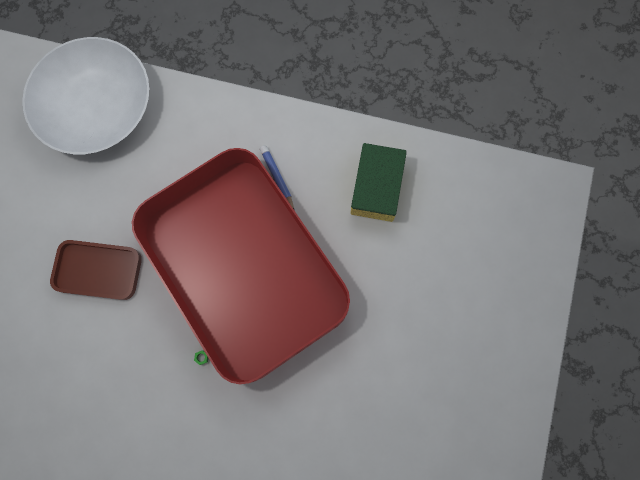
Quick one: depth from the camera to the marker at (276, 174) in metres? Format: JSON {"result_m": 0.729}
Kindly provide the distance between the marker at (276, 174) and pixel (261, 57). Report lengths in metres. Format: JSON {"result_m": 1.131}
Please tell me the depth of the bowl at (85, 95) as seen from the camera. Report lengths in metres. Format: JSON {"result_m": 0.770}
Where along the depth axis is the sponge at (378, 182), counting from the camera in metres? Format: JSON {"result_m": 0.695}
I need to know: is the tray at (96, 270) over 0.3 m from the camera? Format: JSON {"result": true}
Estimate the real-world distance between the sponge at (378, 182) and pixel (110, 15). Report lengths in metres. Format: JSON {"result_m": 1.492}
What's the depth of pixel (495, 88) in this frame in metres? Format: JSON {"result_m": 1.690}
